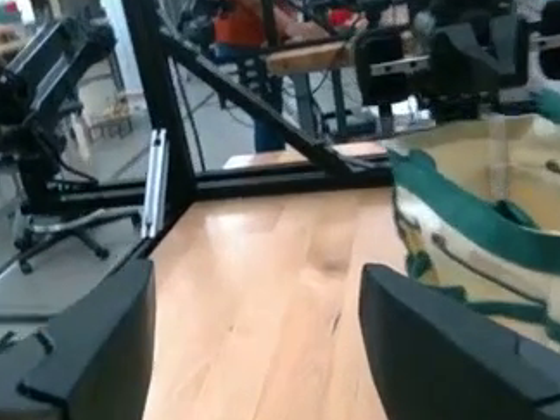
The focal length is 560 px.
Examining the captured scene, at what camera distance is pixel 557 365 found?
7.2cm

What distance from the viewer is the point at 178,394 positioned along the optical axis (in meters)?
0.407

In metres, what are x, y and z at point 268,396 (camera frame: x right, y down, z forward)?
(-0.009, 0.129, 0.393)

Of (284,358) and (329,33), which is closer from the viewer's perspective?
(284,358)

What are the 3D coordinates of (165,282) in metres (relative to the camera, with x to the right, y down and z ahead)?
(-0.119, 0.074, 0.568)

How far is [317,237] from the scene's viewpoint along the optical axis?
60.9 cm

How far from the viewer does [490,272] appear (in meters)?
0.287

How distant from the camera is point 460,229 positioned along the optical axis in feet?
1.006

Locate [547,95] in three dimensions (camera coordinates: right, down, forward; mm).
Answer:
(172, -75, 384)

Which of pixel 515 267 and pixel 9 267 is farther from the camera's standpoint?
pixel 9 267

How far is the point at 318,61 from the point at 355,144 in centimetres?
103.1

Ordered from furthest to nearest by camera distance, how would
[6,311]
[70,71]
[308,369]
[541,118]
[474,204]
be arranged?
[6,311]
[70,71]
[308,369]
[541,118]
[474,204]

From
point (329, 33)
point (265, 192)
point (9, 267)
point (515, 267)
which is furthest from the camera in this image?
point (9, 267)

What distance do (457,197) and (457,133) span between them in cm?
11.1

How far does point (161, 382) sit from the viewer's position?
42.3cm

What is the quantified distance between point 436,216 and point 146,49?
0.487 m

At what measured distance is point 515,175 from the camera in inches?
16.17

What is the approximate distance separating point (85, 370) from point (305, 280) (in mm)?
471

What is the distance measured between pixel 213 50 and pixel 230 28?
0.104 meters

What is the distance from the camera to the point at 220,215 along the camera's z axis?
0.709 m

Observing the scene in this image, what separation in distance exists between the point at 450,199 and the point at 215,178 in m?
0.510

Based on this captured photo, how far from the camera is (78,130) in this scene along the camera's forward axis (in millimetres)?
4376

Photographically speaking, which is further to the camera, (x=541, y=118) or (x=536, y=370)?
(x=541, y=118)
